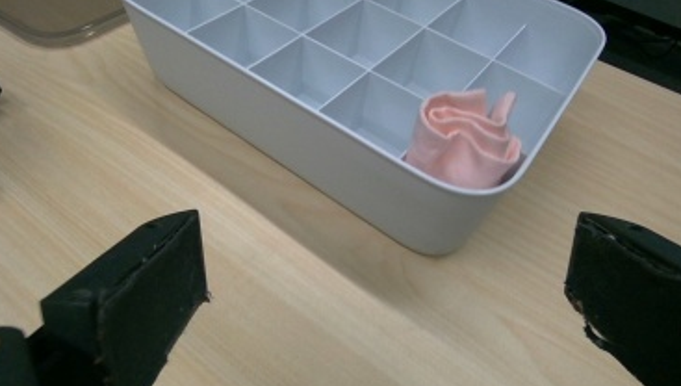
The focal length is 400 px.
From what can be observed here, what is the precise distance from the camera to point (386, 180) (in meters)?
0.222

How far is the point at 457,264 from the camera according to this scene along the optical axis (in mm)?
262

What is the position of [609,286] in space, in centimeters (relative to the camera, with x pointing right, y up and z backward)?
(5.3, -1.8, -7.7)

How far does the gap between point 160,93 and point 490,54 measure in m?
0.301

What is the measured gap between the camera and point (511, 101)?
0.214 metres

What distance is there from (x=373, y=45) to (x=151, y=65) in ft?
0.624

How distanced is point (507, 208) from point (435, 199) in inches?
4.50

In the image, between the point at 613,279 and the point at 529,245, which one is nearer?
the point at 613,279

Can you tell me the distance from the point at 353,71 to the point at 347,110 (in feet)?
0.098

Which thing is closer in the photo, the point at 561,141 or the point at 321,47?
the point at 321,47

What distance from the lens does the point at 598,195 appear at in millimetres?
310

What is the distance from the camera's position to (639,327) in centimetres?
7.1

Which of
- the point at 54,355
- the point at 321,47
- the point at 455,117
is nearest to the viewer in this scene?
the point at 54,355

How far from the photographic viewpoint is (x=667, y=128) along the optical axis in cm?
36.8

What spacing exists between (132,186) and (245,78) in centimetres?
11.3

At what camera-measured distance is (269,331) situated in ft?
0.745

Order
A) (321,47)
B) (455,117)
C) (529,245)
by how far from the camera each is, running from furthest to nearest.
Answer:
(321,47), (529,245), (455,117)

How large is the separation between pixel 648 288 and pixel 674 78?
6.874 feet

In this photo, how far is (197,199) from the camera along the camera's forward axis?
0.907ft

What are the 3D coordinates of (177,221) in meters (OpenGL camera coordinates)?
(-0.033, -0.006, -0.082)

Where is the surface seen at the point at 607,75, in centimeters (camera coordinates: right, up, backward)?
(27.9, 12.3, -41.4)

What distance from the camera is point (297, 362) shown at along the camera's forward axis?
8.57 inches
